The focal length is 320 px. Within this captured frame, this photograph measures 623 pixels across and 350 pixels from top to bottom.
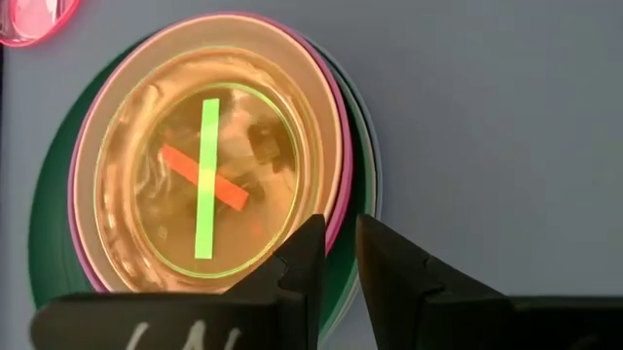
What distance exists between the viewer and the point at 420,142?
0.626 ft

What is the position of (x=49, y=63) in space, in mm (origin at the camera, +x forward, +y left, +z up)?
(341, 290, 126)

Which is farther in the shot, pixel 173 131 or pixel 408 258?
pixel 173 131

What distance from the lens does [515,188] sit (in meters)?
0.169

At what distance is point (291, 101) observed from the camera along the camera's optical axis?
176 millimetres

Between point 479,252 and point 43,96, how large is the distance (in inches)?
17.06

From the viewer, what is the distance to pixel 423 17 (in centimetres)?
20.4

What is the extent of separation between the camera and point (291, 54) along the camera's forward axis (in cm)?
17.1

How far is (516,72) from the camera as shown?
0.588 ft

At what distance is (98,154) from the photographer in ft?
0.687

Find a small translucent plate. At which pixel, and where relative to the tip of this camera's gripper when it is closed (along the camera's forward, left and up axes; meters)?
[209, 180], offset (0.084, 0.074, 0.018)

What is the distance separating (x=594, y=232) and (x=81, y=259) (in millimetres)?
289

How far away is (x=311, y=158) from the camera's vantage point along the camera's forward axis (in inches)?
6.61

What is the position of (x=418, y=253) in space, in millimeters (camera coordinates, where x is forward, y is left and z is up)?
(75, -25, -18)

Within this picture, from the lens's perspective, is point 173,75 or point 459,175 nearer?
point 459,175

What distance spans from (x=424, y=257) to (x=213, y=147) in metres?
0.155

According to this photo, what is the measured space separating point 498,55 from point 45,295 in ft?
1.095
